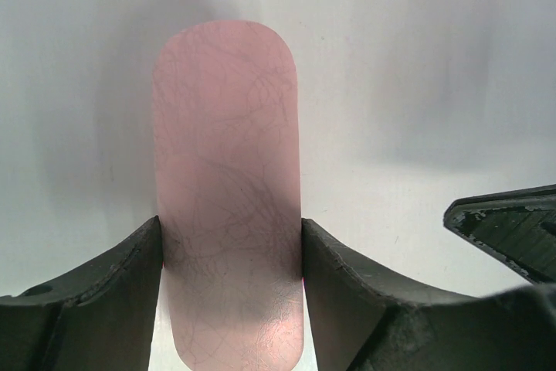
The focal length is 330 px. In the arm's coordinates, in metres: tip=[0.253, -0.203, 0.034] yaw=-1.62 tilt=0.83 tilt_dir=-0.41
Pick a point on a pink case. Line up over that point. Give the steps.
Pink case: at (228, 193)
Going straight down, the gripper lands at: (232, 227)
Offset right in the picture ≈ -0.008 m
Offset up in the picture ≈ 0.018 m
Picture right, in the arm's axes = (cos(yaw), sin(yaw)) = (cos(-1.62), sin(-1.62)) = (-0.049, -0.999)
Picture up, in the arm's axes = (-sin(yaw), cos(yaw)) = (0.999, -0.049)
Move = offset right × picture right + offset up × picture up = -0.008 × (-0.049, -0.999) + 0.018 × (0.999, -0.049) = (0.018, 0.007) m
Goal = tip + move = (0.253, -0.203) + (0.018, 0.007) = (0.271, -0.196) m
Distance to move = √(0.018² + 0.007²) = 0.019 m
Lined up to begin with (within 0.02 m)? 0.019 < 0.02, so yes
